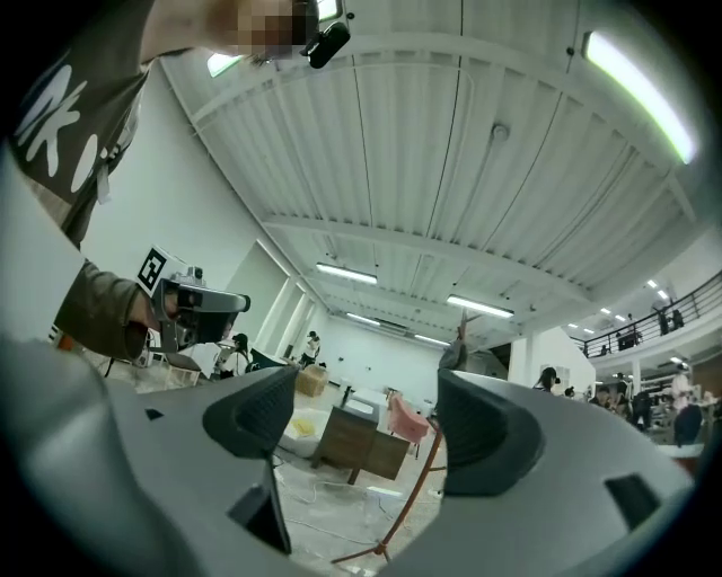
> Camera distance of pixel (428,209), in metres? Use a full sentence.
The distance between the lens and pixel (428,209) is 1.711 metres.
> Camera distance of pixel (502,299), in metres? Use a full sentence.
The distance between the lens and pixel (502,299) is 2.570 metres.
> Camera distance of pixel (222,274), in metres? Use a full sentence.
The distance between the lens and pixel (222,274) is 2.374 metres.
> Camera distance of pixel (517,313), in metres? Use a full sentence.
The distance between the lens and pixel (517,313) is 2.745 metres.
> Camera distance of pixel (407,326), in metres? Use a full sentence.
The distance between the lens and pixel (407,326) is 5.108 metres.
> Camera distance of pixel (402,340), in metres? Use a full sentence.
The distance between the lens and pixel (402,340) is 5.305 metres.
